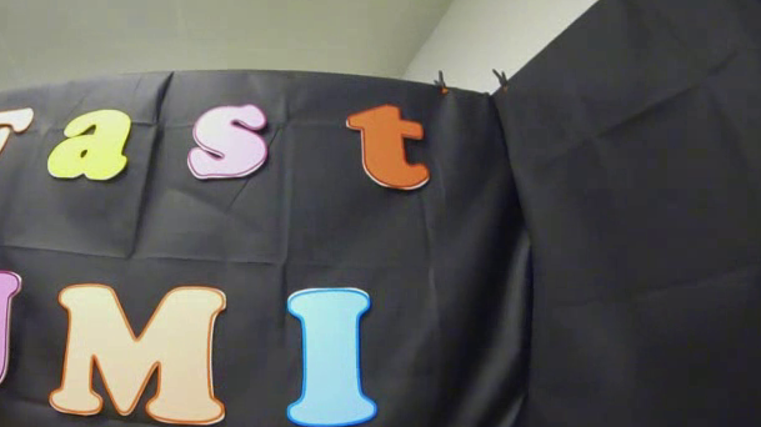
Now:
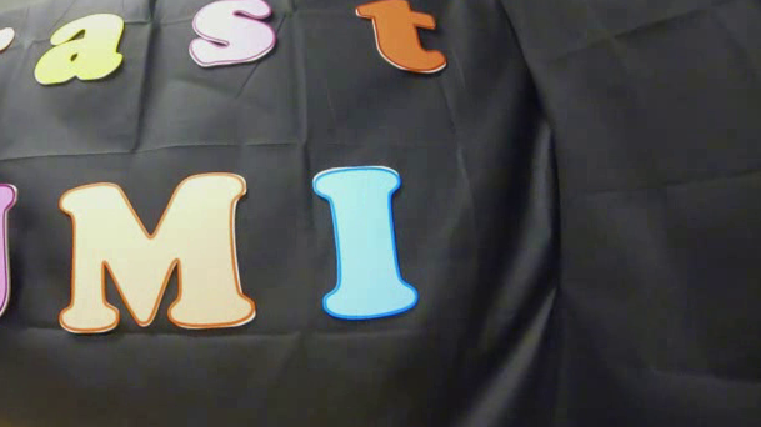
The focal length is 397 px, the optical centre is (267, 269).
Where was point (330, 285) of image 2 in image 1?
[295, 395]
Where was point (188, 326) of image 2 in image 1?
[163, 420]
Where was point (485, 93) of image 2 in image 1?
[465, 205]
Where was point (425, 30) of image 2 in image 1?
[412, 141]
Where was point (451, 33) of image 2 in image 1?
[439, 140]
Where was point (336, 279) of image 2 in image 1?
[301, 390]
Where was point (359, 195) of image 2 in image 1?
[329, 316]
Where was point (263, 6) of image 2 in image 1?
[258, 116]
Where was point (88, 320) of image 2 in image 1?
[74, 403]
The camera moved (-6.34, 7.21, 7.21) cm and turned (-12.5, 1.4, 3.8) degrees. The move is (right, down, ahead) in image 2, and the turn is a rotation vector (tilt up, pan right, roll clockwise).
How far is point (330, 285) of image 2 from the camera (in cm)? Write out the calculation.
Same point in image 1: (295, 395)
Lens distortion: too large to triangulate
Depth ≈ 68.5 cm
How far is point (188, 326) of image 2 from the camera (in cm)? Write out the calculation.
Same point in image 1: (163, 420)
Lens distortion: too large to triangulate
Depth ≈ 67.1 cm
